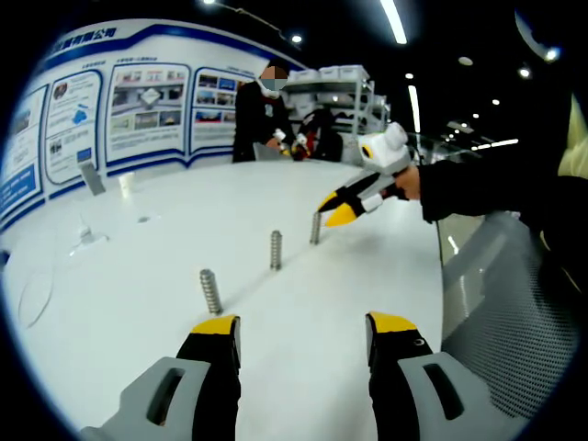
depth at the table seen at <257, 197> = 0.57 m
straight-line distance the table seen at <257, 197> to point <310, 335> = 0.46 m
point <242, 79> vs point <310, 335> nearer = point <310, 335>
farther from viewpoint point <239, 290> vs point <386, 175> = point <386, 175>
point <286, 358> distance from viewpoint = 0.15 m
